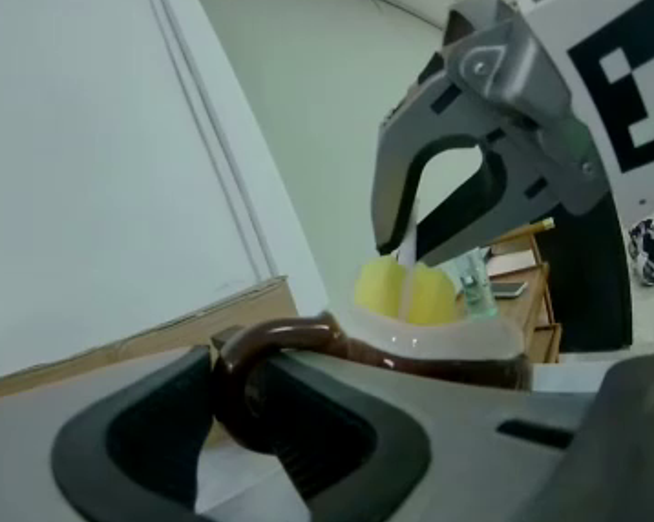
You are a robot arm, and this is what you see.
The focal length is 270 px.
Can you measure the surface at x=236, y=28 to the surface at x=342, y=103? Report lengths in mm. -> approx 543 millimeters
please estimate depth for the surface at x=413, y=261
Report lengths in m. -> I'd say 0.174 meters.
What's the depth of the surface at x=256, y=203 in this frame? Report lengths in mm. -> Maybe 503 millimeters.
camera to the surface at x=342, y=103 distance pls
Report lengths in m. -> Close to 1.090 meters.
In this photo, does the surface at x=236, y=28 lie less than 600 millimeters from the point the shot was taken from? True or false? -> False.
